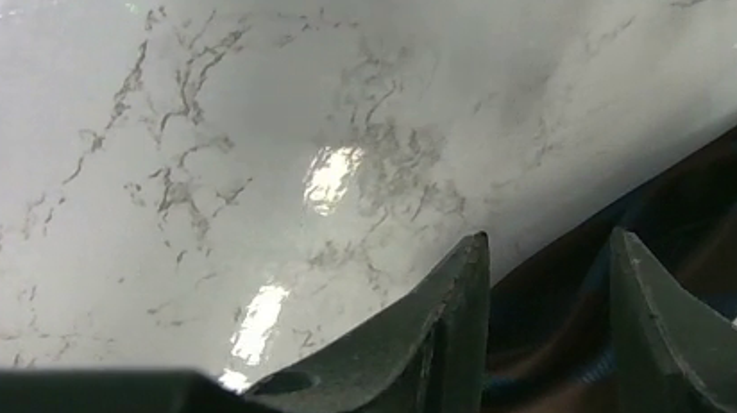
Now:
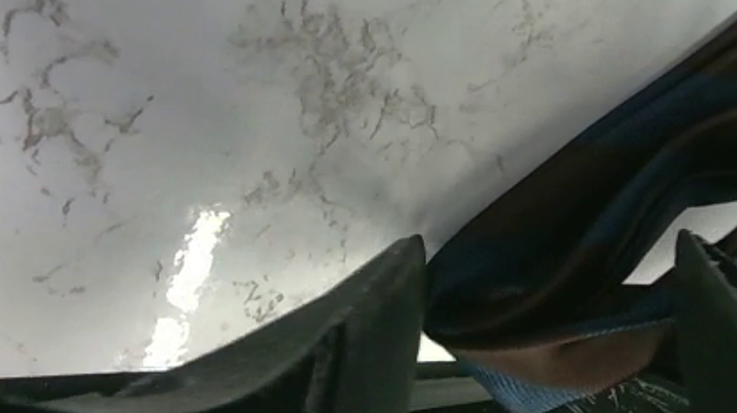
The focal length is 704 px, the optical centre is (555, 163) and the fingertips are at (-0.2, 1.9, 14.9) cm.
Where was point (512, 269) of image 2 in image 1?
[521, 330]
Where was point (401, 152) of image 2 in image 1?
[434, 233]
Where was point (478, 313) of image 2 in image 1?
[501, 369]
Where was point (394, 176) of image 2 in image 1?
[427, 252]
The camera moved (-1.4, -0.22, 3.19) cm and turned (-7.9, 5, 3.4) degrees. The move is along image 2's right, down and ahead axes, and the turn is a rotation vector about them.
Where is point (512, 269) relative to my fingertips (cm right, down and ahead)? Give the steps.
In image 1: (521, 330)
Lens distortion: small
Without the rotation = (521, 330) rotated by (7.9, -5, -3.4) degrees = (467, 234)
Parallax in x = 467 − 512 = -45 px
Pixels from centre = 467 − 555 = -88 px
Depth = (focal length × move right − pixels from centre × move ahead) / parallax = (704 × (-1.4) − (-88) × 3.19) / (-45) = (-985.6 − (-280.72)) / (-45) = -704.88 / (-45) = 15.7 cm
Right of the camera = (x − centre x) × depth / focal length = (512 − 555) × 15.7 / 704 = -1.0 cm
Down from the camera = (y − centre y) × depth / focal length = (269 − 163) × 15.7 / 704 = 2.4 cm
From the fingertips = (right, down, depth) − fingertips = (-1.0, 2.4, 15.7) − (-0.2, 1.9, 14.9) = (-0.8, 0.5, 0.8) cm
If I closed now, would that point be between the fingertips? yes
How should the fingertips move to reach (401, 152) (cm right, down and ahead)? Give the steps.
In image 1: (434, 233)
Lens distortion: small
Without the rotation = (434, 233) rotated by (7.9, -5, -3.4) degrees = (372, 145)
Parallax in x = 372 − 401 = -29 px
Pixels from centre = 372 − 555 = -183 px
Depth = (focal length × move right − pixels from centre × move ahead) / parallax = (704 × (-1.4) − (-183) × 3.19) / (-29) = (-985.6 − (-583.77)) / (-29) = -401.83 / (-29) = 13.9 cm
Right of the camera = (x − centre x) × depth / focal length = (401 − 555) × 13.9 / 704 = -3.0 cm
Down from the camera = (y − centre y) × depth / focal length = (152 − 163) × 13.9 / 704 = -0.2 cm
From the fingertips = (right, down, depth) − fingertips = (-3.0, -0.2, 13.9) − (-0.2, 1.9, 14.9) = (-2.8, -2.1, -1.0) cm
If I closed now, would that point be between the fingertips? no
